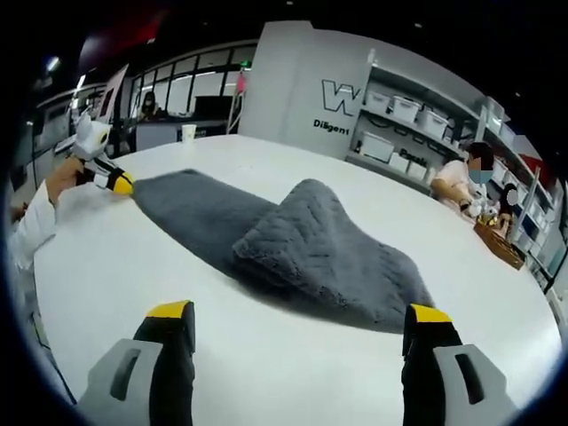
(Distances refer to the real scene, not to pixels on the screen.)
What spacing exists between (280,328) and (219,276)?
0.088m

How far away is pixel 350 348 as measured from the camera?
0.482ft

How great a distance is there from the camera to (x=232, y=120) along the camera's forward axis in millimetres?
2472

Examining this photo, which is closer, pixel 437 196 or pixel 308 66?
pixel 437 196

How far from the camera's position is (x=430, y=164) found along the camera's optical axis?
2.116 meters

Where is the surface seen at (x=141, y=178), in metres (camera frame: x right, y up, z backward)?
(-0.377, 0.105, -0.345)

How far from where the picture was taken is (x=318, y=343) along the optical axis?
0.149 m

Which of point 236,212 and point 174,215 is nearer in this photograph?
point 174,215

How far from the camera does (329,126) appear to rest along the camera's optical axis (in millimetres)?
2413

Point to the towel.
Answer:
(302, 244)

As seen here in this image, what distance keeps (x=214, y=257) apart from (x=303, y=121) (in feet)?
8.946

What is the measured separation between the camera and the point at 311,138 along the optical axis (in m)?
2.565

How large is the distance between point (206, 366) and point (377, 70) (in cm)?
250.0

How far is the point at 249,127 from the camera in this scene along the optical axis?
2592mm

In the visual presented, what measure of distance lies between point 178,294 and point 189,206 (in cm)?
17.2

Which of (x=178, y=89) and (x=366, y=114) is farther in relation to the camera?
(x=178, y=89)

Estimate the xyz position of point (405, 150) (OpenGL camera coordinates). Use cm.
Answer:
(158.1, 100.0, -218.9)

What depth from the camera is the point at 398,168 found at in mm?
1924
